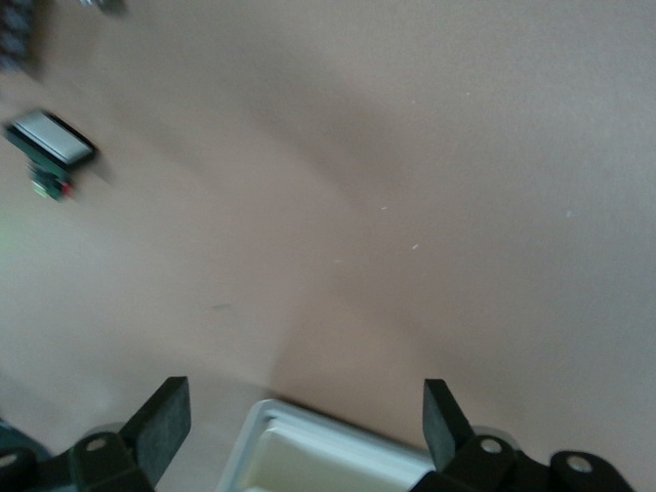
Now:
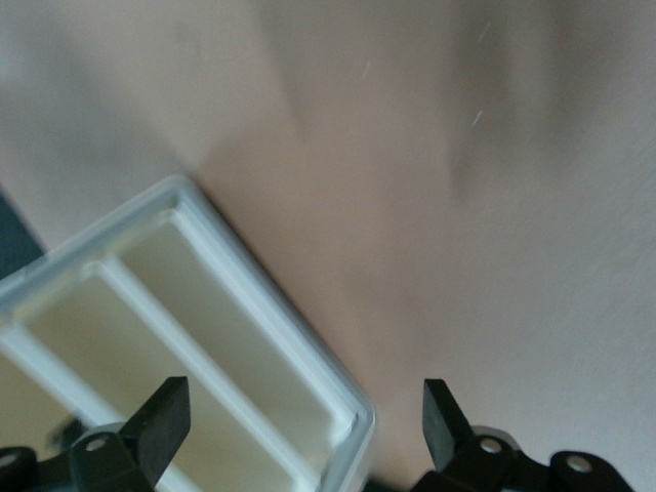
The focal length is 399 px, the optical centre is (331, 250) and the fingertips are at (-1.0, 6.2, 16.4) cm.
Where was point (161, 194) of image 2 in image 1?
[254, 423]
